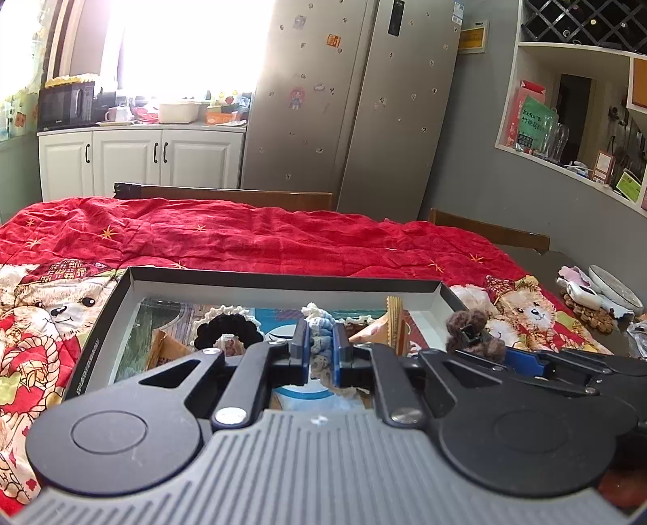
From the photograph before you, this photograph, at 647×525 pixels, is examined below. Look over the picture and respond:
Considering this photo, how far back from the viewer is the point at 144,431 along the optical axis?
48mm

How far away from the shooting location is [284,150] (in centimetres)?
123.3

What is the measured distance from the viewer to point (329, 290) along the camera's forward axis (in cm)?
28.3

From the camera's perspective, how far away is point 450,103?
1.329 metres

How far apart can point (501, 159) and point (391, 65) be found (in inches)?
25.08

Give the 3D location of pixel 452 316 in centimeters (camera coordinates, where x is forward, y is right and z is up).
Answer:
(21.6, 10.4, -4.7)

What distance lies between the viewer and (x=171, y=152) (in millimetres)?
1423

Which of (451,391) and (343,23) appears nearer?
(451,391)

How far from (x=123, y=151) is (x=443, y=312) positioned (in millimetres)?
1721

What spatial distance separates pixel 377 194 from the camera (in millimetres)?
1425

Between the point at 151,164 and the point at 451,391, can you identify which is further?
the point at 151,164

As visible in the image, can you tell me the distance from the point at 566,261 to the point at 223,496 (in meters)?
1.008

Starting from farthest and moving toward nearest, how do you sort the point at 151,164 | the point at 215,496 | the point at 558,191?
1. the point at 151,164
2. the point at 558,191
3. the point at 215,496

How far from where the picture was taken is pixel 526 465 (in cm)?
3.6

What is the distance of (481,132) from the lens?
1162mm

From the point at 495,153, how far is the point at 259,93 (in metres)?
1.034

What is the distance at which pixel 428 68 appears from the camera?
1164mm

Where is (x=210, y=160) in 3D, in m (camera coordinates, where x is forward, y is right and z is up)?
(1.497, -0.596, 0.518)

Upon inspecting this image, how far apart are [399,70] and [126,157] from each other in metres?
1.481

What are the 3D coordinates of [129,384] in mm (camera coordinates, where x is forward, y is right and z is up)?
(64, -51, -35)

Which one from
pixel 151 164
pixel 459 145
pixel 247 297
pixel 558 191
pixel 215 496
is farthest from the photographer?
pixel 151 164

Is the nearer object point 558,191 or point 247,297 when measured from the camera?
point 247,297

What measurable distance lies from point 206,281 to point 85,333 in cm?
12.4
